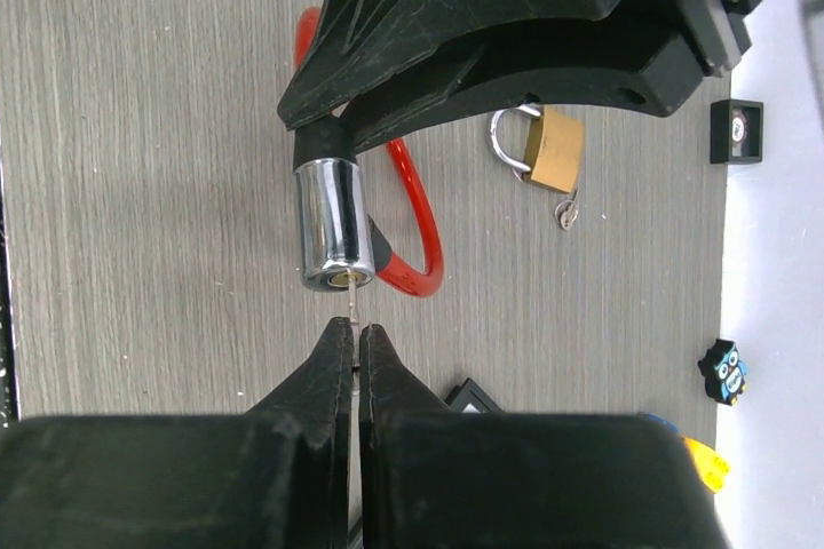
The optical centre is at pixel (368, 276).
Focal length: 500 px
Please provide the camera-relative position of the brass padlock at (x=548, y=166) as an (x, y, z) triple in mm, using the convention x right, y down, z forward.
[158, -96, 432]
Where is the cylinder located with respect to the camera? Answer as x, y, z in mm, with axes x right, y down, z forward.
[-11, -18, 157]
